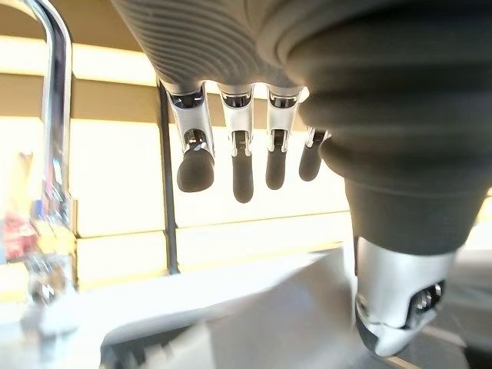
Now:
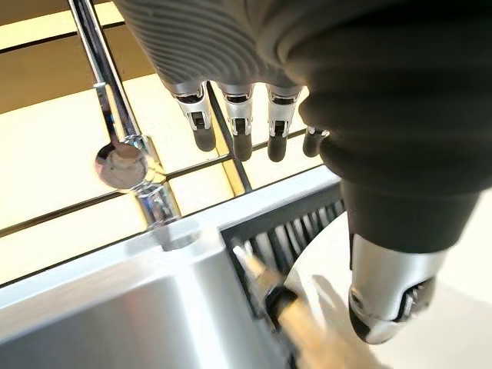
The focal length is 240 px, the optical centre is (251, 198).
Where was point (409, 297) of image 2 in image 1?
on the gripper
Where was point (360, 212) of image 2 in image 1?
on the gripper
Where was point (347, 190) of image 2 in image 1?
on the gripper
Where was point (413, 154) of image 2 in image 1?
on the gripper
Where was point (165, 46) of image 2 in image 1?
on the gripper
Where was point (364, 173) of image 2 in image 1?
on the gripper
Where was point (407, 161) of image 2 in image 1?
on the gripper
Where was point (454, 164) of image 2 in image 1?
on the gripper
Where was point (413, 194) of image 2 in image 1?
on the gripper
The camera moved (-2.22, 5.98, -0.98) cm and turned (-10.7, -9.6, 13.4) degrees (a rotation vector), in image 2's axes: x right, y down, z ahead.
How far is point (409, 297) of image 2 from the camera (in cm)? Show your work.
Same point in image 1: it moves with the camera, so can't triangulate
Estimated depth ≈ 7.6 cm
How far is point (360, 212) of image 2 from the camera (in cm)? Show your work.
Same point in image 1: it moves with the camera, so can't triangulate
Estimated depth ≈ 7.0 cm
